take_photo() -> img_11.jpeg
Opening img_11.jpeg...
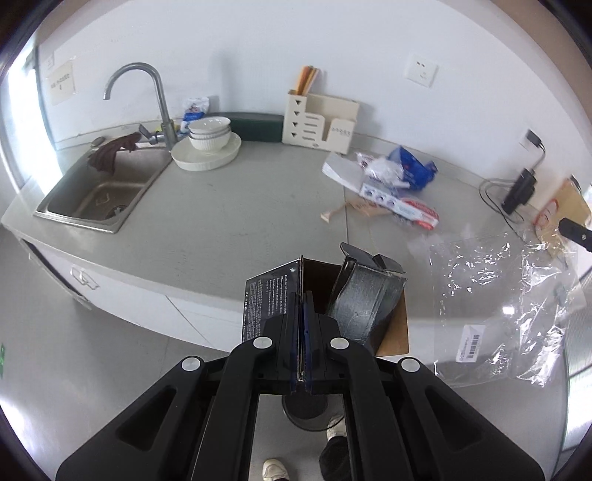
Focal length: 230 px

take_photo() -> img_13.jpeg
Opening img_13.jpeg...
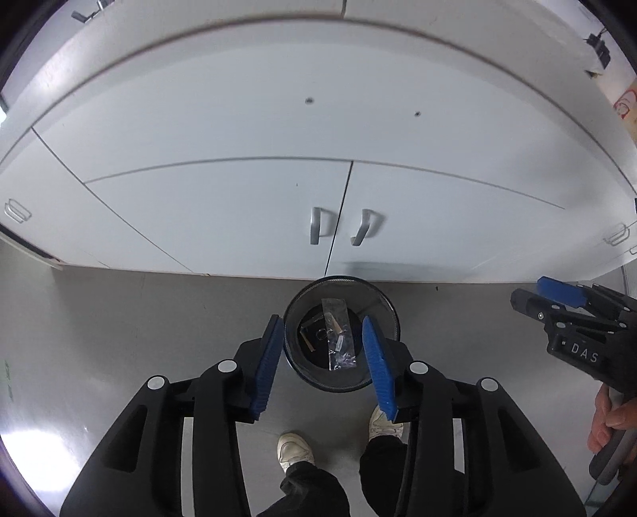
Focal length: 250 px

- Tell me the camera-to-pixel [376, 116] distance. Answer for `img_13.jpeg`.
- 7.4 in
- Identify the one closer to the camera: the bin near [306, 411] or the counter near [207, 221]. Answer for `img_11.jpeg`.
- The counter
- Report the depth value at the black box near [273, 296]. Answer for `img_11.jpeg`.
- 5.6 in
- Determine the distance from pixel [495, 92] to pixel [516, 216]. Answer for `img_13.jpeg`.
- 11.5 in
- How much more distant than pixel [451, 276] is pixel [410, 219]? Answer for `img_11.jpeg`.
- 3.2 in
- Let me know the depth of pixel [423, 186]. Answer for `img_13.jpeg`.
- 11.5 in
